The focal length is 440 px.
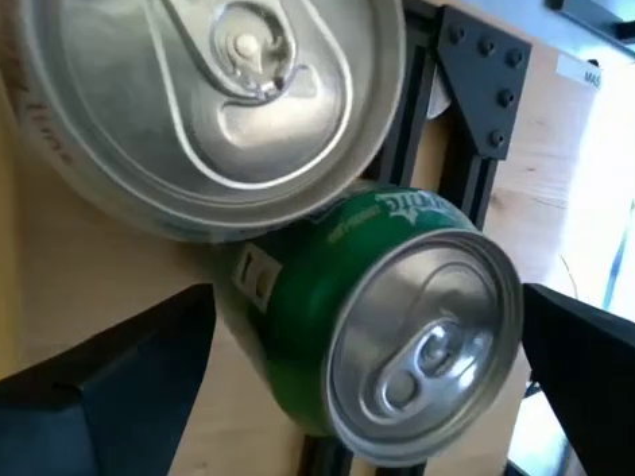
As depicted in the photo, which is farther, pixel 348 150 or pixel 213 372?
pixel 213 372

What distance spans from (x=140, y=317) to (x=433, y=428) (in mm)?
71

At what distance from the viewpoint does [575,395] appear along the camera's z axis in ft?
0.287

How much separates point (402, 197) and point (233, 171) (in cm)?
4.3

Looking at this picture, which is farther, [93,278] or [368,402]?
[93,278]

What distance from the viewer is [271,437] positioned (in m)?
0.231

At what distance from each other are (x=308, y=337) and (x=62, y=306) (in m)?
0.130

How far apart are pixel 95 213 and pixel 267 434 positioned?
14.2 centimetres

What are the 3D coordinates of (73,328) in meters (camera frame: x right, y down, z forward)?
(-0.099, 0.036, 0.177)

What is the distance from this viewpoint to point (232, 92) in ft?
0.221

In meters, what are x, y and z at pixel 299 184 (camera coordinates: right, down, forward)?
(-0.003, -0.010, 0.080)

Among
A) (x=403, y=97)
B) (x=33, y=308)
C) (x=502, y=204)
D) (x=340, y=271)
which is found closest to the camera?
(x=340, y=271)

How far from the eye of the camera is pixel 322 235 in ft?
0.311

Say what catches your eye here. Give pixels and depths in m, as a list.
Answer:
- cans [406, 332]: 0.093 m

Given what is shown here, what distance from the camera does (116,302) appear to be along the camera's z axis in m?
0.182

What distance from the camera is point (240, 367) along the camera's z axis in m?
0.215

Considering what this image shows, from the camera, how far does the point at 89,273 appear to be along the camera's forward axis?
0.175 meters

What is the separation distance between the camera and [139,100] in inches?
2.50
